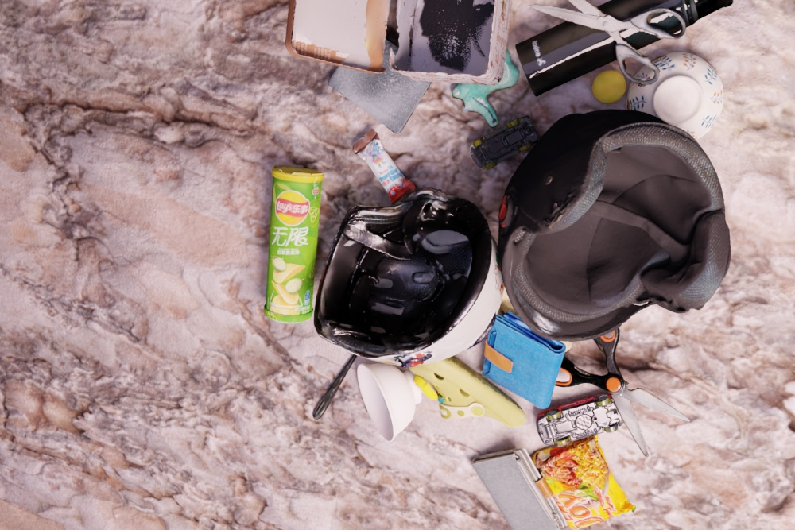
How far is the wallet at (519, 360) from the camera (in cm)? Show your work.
Opposite edges: (486, 337), (557, 378)
True span across the line of sight ~ 10.8 cm
Span in the image = sqrt((557 - 486)**2 + (378 - 337)**2) = 82 px
Focal length ~ 730 px
Depth = focal length * true span / span in the image = 730 * 10.8 / 82 = 96.1 cm
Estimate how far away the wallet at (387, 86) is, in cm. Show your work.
Opposite edges: (335, 67), (408, 120)
True span across the line of sight ~ 11.9 cm
Span in the image = sqrt((408 - 335)**2 + (120 - 67)**2) = 90 px
Depth = focal length * true span / span in the image = 730 * 11.9 / 90 = 96.5 cm
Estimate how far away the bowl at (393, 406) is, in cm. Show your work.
Opposite edges: (388, 364), (388, 440)
True span across the line of sight ~ 10.9 cm
Span in the image = 440 - 364 = 76 px
Depth = focal length * true span / span in the image = 730 * 10.9 / 76 = 104.7 cm
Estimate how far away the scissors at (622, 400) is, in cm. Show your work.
Opposite edges: (569, 359), (644, 454)
True span across the line of sight ~ 16.1 cm
Span in the image = sqrt((644 - 569)**2 + (454 - 359)**2) = 121 px
Depth = focal length * true span / span in the image = 730 * 16.1 / 121 = 97.1 cm
